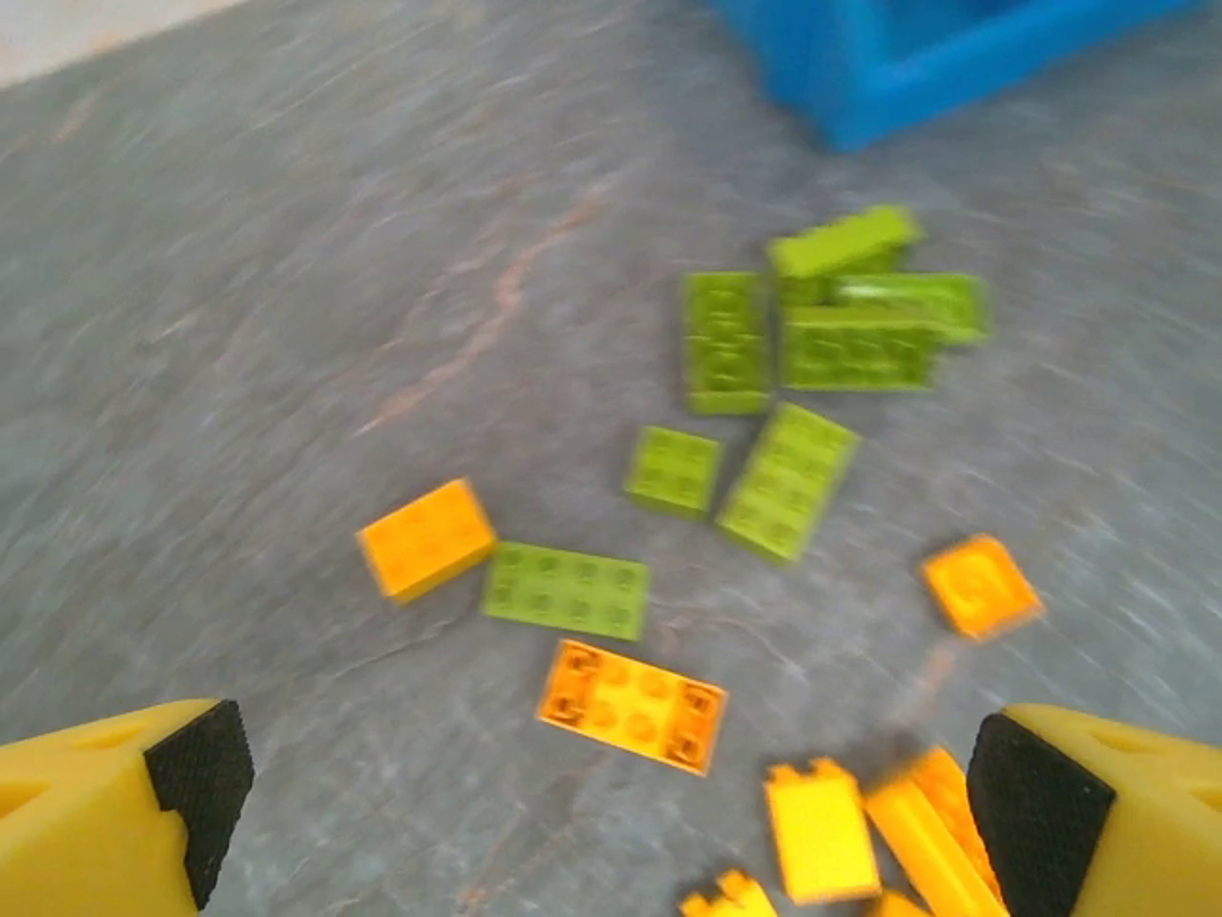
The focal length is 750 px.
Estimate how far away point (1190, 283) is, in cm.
35.9
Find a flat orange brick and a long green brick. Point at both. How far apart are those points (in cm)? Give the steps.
Flat orange brick: pixel (631, 703), depth: about 28.2 cm
Long green brick: pixel (566, 589), depth: about 30.9 cm
Offset in the image plane: about 4.6 cm
Depth offset = 30.9 - 28.2 = 2.7 cm
Straight-line distance = sqrt(offset in the image plane^2 + depth offset^2) = sqrt(4.6^2 + 2.7^2) = 5.3 cm
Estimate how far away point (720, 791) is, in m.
0.287
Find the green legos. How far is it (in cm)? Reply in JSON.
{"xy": [842, 316], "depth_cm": 32.4}
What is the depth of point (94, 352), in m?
0.374
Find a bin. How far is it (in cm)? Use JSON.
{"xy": [917, 58], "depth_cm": 34.5}
